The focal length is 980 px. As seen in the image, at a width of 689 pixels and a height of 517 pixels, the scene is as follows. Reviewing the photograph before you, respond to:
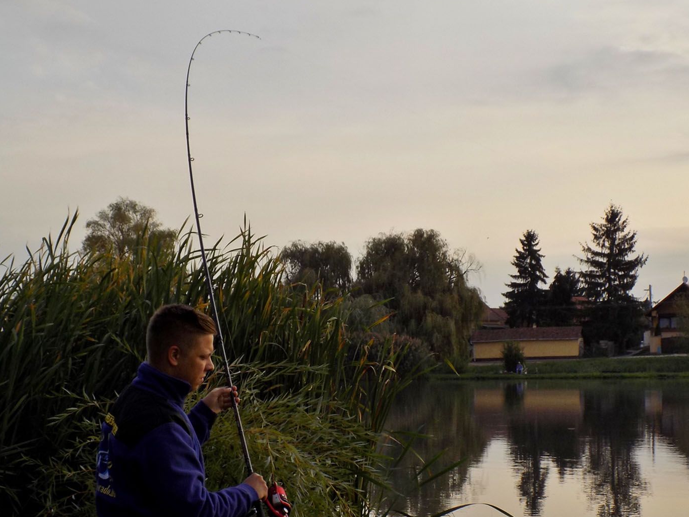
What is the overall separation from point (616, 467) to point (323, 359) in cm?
911

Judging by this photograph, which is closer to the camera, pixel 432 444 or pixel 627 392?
pixel 432 444

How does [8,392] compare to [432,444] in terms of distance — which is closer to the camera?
[8,392]

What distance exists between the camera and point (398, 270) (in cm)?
4017

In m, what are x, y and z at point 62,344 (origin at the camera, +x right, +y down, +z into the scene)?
(-1.36, 0.41, 4.69)

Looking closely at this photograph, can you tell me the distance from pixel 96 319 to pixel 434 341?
106ft

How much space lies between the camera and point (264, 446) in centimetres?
401

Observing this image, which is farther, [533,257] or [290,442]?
[533,257]

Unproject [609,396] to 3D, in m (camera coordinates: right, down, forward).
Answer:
(8.01, 4.18, 29.62)

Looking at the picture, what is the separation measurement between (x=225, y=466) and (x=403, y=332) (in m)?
31.7

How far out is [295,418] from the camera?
440cm

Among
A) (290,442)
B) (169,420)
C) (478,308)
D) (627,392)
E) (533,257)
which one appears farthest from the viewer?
(533,257)

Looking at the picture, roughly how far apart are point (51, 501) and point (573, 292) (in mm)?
72138

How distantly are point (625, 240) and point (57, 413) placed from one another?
7374cm

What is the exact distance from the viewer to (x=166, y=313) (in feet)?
9.40

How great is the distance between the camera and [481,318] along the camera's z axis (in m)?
40.2

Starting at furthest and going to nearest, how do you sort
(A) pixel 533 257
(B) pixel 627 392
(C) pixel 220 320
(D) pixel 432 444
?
1. (A) pixel 533 257
2. (B) pixel 627 392
3. (D) pixel 432 444
4. (C) pixel 220 320

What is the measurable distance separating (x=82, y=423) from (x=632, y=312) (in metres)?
68.4

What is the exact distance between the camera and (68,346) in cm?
464

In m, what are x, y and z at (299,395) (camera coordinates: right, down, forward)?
(-0.23, 0.69, 4.90)

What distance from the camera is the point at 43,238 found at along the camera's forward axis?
5235mm

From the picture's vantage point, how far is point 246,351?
5325 millimetres

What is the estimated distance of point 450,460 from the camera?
13275 mm
